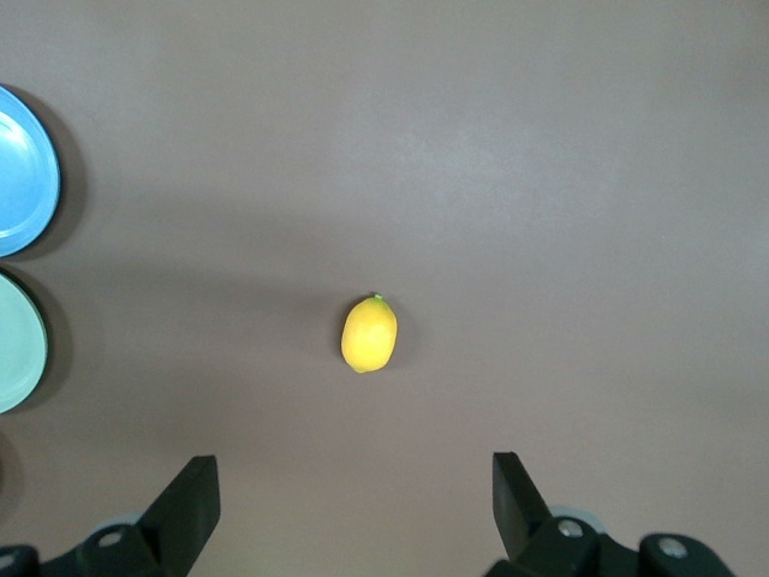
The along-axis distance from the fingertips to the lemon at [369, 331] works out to 35 centimetres.
